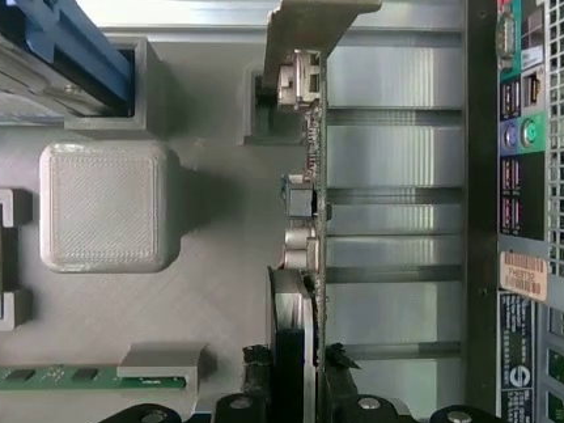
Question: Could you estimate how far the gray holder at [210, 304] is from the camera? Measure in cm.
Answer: 25.5 cm

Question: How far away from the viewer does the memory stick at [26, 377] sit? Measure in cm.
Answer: 23.4 cm

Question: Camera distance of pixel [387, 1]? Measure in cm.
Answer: 25.9 cm

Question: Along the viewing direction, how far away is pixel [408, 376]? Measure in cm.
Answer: 26.7 cm

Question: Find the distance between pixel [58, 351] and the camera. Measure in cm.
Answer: 24.9 cm

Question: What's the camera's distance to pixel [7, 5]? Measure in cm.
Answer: 10.7 cm

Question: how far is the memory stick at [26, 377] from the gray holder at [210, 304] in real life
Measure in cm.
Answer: 9.0 cm

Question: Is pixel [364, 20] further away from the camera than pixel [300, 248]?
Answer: Yes

